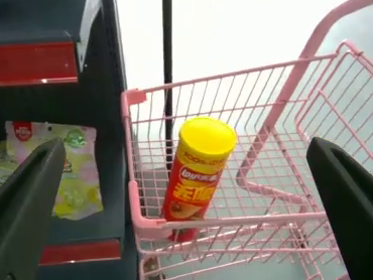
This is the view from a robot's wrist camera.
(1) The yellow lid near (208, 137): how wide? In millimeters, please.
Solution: 65 mm
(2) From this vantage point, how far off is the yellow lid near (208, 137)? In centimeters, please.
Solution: 39.8 cm
